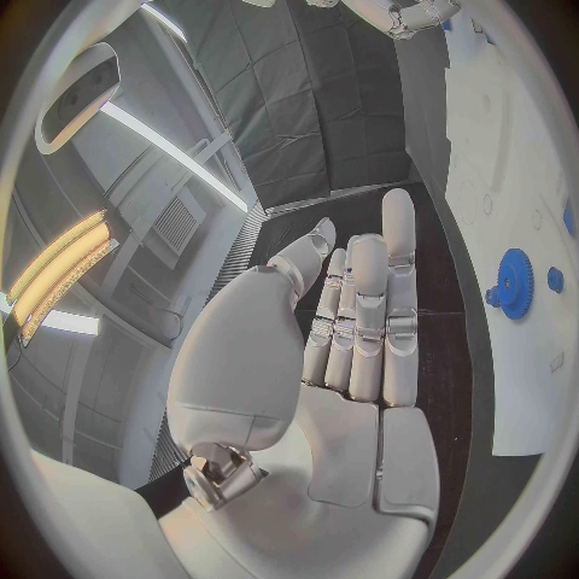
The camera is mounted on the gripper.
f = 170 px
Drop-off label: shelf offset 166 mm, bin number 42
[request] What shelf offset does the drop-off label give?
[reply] The label gives a shelf offset of 166 mm.
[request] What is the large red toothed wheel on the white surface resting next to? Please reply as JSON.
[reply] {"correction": "The large toothed wheel is blue, not red", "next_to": "a smaller blue piece"}
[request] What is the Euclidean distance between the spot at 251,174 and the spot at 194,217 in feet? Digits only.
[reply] 3.0
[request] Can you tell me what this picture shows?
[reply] A fisheye view shows a pale robotic hand with jointed fingers, with blue parts on a white surface to the right and a room with ceiling lights to the left.
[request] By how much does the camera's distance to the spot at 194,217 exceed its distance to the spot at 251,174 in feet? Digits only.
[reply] 1.3
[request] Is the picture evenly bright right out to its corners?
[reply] No, the corners are dark.
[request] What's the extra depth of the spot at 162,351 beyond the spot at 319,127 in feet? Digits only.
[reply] 1.2
